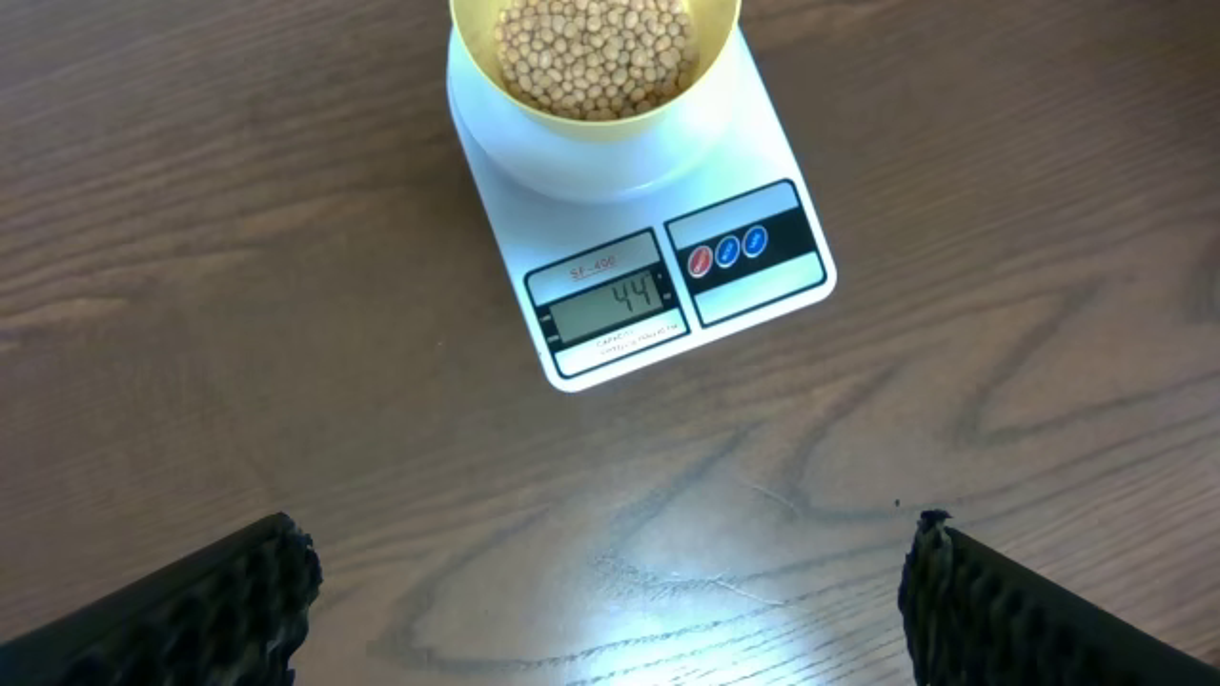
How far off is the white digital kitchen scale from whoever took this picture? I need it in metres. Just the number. 0.303
